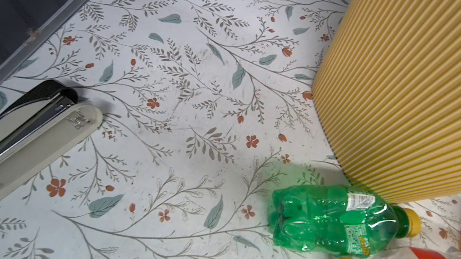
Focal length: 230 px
If the arm reached for the image centre instead of the stapler, which way would it need to shift to reach the stapler, right or left?
1: left
2: right

1

After a horizontal flip of the image, would the green bottle at column 339, row 220 sit on the right side of the stapler?
1: no
2: yes

1

